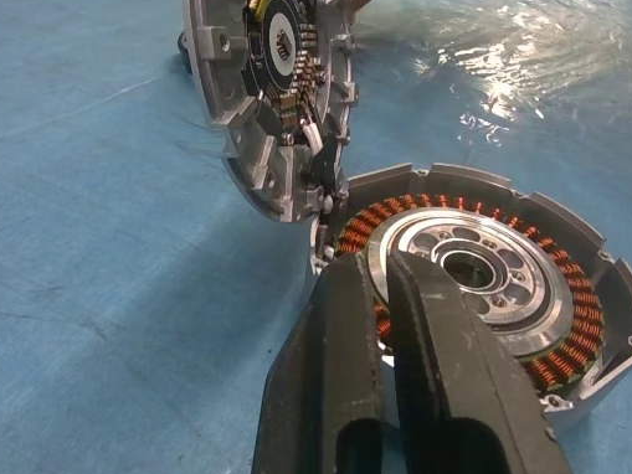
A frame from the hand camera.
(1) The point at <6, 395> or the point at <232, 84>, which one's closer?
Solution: point at <232, 84>
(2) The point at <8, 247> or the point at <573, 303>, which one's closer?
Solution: point at <573, 303>
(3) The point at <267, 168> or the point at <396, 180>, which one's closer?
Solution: point at <267, 168>
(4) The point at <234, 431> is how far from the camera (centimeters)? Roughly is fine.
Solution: 11
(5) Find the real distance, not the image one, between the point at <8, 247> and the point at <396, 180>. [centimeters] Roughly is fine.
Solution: 12
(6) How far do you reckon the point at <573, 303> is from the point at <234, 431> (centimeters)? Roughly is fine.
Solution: 9
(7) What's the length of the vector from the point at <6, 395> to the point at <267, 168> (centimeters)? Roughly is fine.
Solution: 8
